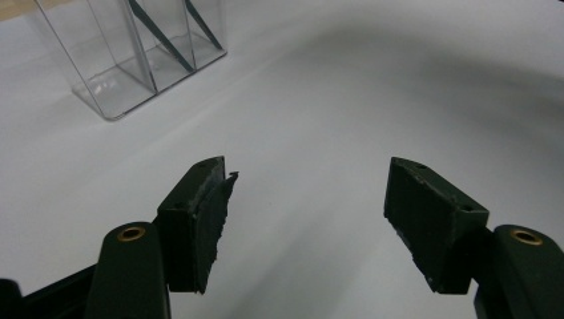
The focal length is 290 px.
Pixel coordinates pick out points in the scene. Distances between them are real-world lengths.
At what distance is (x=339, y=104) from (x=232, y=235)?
144 millimetres

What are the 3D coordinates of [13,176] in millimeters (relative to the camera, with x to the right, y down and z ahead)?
(-173, 11, 184)

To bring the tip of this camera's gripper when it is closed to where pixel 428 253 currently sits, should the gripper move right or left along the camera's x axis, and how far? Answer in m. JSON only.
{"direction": "right", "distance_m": 0.030}

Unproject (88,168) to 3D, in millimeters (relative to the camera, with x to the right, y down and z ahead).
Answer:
(-130, 6, 192)

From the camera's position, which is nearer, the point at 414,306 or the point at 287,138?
the point at 414,306

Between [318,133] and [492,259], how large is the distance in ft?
0.558

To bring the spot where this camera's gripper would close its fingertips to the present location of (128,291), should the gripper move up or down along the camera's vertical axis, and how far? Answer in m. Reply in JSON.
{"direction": "down", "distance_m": 0.016}

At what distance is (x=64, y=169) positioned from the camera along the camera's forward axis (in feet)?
0.625

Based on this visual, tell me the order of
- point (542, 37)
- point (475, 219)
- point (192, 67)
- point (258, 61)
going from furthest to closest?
point (542, 37) > point (258, 61) > point (192, 67) > point (475, 219)

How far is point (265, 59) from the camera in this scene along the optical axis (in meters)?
0.278

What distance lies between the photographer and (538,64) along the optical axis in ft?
1.026

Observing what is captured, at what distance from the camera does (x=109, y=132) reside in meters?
0.212

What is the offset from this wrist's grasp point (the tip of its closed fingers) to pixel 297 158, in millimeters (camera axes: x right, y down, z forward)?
(1, -8, 97)

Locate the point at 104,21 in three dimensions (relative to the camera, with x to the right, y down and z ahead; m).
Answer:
(-0.107, -0.083, 0.172)

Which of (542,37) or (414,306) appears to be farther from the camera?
(542,37)

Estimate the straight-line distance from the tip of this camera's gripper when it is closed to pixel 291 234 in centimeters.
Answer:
7.4

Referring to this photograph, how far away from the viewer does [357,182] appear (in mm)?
203

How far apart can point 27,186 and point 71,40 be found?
0.096 metres

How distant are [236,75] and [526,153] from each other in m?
0.253

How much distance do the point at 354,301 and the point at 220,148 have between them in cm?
13.2

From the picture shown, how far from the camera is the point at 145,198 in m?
0.183

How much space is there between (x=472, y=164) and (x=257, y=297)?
18.8cm

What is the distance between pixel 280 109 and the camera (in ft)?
0.785

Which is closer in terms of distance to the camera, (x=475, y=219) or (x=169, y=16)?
(x=475, y=219)

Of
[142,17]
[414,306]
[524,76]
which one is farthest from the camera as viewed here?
[524,76]

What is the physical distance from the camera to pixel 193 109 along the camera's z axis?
0.231 metres

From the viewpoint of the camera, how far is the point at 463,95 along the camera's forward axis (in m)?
0.272
